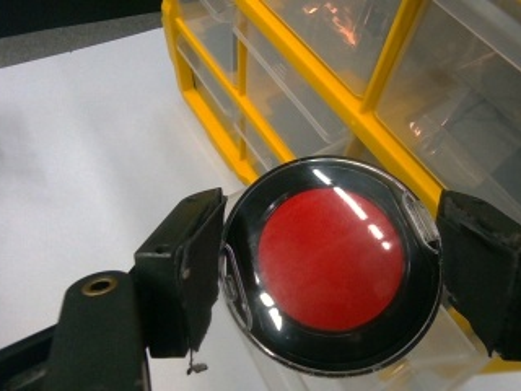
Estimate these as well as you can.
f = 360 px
1. Let's figure out how wide the round red-centred disc at (329, 261) is. Use inches.
The round red-centred disc at (329, 261) is approximately 1.2 in in width.
2. I'd like the distance from the camera to the round red-centred disc at (329, 261). Use inches.
The distance between the lens and the round red-centred disc at (329, 261) is 3.1 in.
